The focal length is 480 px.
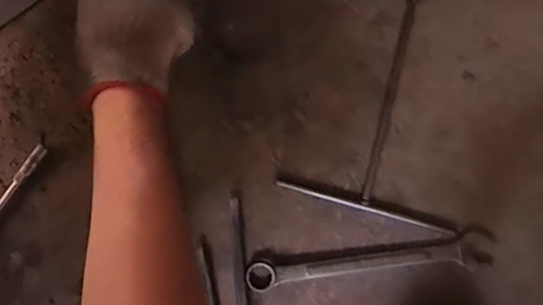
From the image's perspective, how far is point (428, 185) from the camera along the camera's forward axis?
1.917ft

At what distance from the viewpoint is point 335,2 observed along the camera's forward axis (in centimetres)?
59.7

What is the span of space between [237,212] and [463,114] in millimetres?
285

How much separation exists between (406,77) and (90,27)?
42.0cm

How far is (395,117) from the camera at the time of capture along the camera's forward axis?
58.0 cm

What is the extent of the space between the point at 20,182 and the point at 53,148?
0.05m

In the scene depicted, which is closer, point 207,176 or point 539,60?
point 207,176

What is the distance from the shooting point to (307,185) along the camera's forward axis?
54.3 cm

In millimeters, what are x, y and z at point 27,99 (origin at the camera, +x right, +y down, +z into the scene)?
(-276, -60, 506)

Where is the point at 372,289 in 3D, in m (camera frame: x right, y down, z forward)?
(0.103, 0.145, 0.536)

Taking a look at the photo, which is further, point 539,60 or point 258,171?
point 539,60

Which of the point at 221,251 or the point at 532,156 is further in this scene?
the point at 532,156

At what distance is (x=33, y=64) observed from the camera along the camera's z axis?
0.52m

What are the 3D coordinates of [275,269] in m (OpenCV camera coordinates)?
(0.002, 0.124, 0.522)

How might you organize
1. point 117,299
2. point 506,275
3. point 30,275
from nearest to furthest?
point 117,299 → point 30,275 → point 506,275

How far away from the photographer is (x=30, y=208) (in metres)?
0.49

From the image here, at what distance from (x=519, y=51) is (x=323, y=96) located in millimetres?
243

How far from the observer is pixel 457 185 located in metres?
0.59

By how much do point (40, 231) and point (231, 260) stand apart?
0.689 ft

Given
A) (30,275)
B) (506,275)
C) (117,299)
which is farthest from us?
(506,275)

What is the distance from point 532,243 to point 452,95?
0.18 metres

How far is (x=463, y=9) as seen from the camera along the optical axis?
619mm

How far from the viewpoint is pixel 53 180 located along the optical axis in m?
0.50
